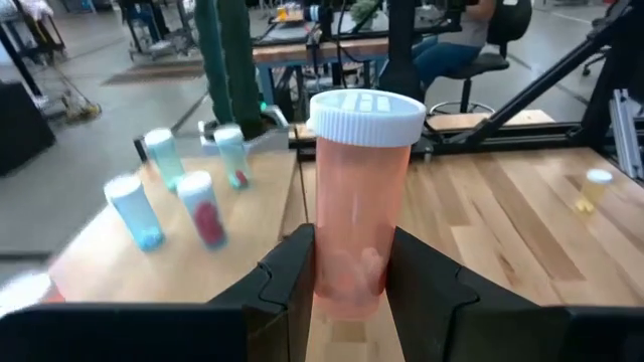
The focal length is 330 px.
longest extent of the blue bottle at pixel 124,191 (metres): 0.068
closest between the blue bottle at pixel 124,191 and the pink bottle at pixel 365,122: pink bottle
